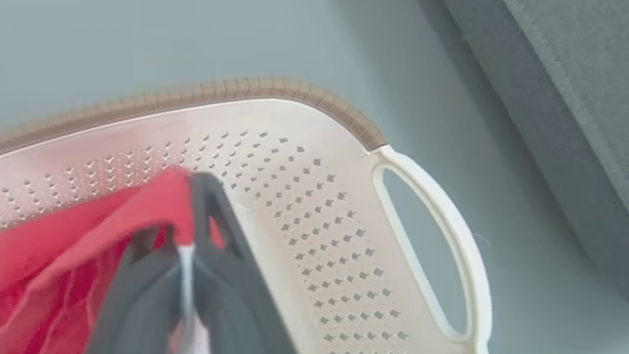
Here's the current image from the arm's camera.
The distance between the lens and point (368, 233) is 30.6 cm.
The camera is separated from the red garment at (29, 335) by 25.7 cm.
Seen from the camera, the basket at (80, 122) lies at a depth of 22.5 cm.
From the lens, point (393, 27) is about 52.7 cm away.
The distance of the red garment at (29, 335) from point (31, 344) is about 0.6 cm.
Point (393, 27) lies at a distance from the basket at (80, 122) of about 38.5 cm.
